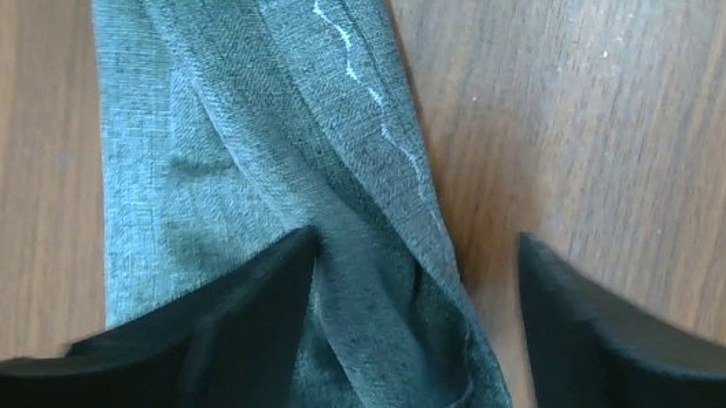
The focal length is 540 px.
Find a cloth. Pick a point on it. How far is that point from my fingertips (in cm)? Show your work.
Where the fingertips would meet: at (414, 242), depth: about 14.8 cm
Cloth: at (260, 118), depth: about 17.3 cm
Ahead = object depth - fingertip depth = 17.3 - 14.8 = 2.5 cm
Right of the fingertips: about -5.2 cm
Down from the fingertips: about -3.6 cm
Straight-line distance = sqrt(ahead^2 + right^2 + down^2) = sqrt(2.5^2 + (-5.2)^2 + (-3.6)^2) = 6.8 cm
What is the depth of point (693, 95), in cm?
18.8
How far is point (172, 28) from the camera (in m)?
0.171
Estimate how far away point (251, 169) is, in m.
0.171
